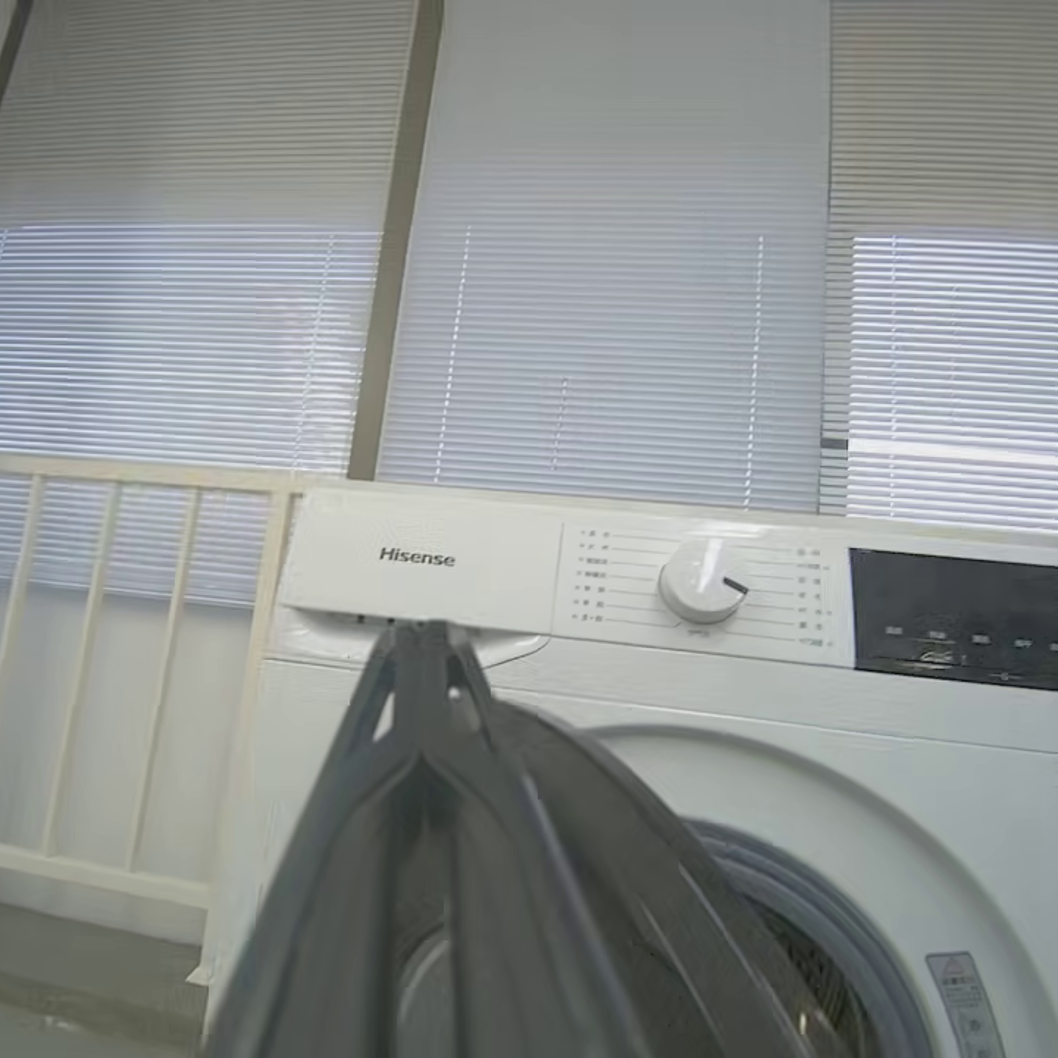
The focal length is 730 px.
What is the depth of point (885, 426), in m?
1.083
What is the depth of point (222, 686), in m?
1.200
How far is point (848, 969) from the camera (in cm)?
40.0
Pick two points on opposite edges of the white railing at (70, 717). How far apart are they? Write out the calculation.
True span ~ 69.2 cm
Edge pixels: (56, 877), (95, 461)
Span in pixels = sqrt((95 - 56)**2 + (877 - 461)**2) = 418 px
